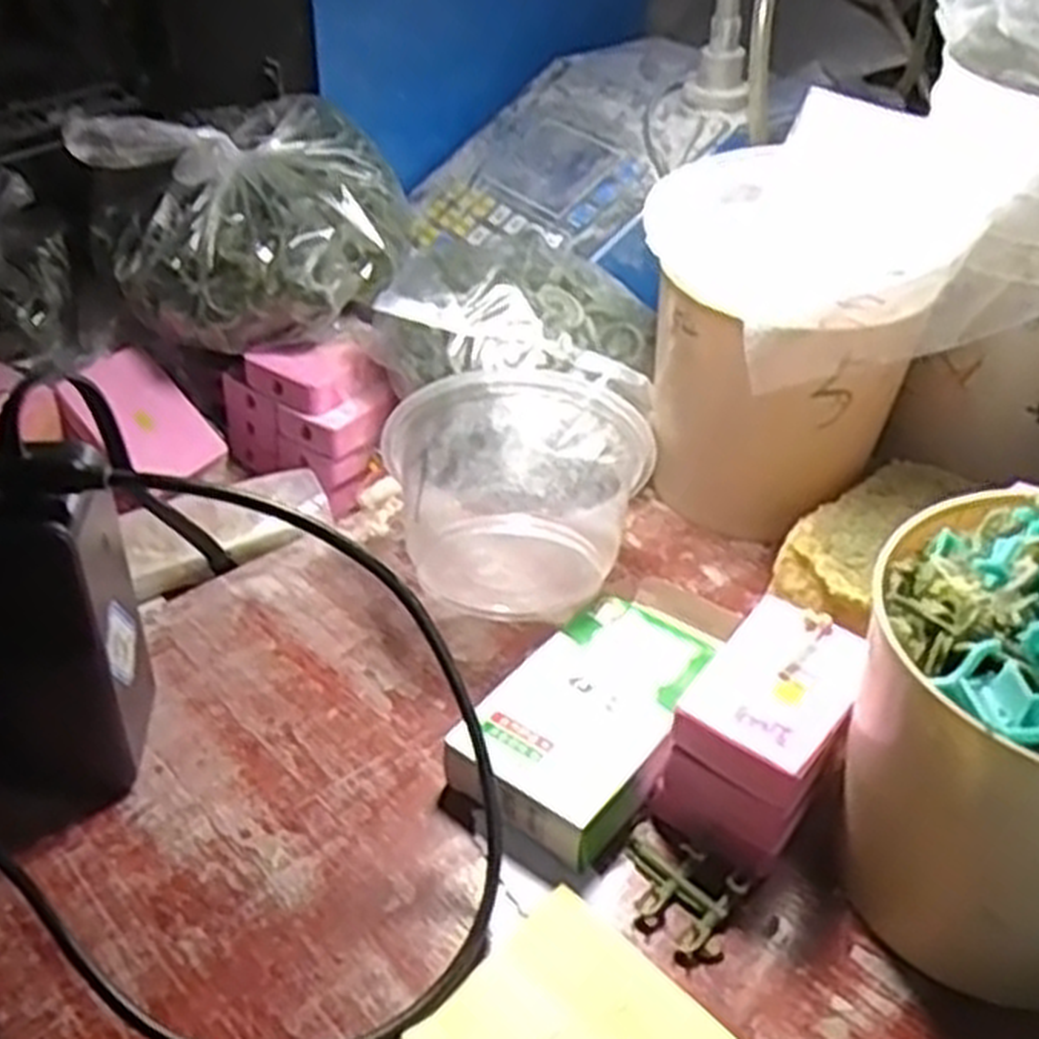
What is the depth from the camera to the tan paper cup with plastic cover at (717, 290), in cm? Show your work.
Opposite edges: (774, 146), (774, 542)
True size parallel to the image plane ≈ 17.9 cm
Size in the image = 542 - 146 = 396 px
Focal length ≈ 1090 px
Distance = focal length * true size / size in the image = 1090 * 17.9 / 396 = 49.3 cm
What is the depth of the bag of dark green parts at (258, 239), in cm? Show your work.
Opposite edges: (91, 226), (411, 226)
True size parallel to the image plane ≈ 16.2 cm
Size in the image = 411 - 91 = 320 px
Distance = focal length * true size / size in the image = 1090 * 16.2 / 320 = 55.2 cm
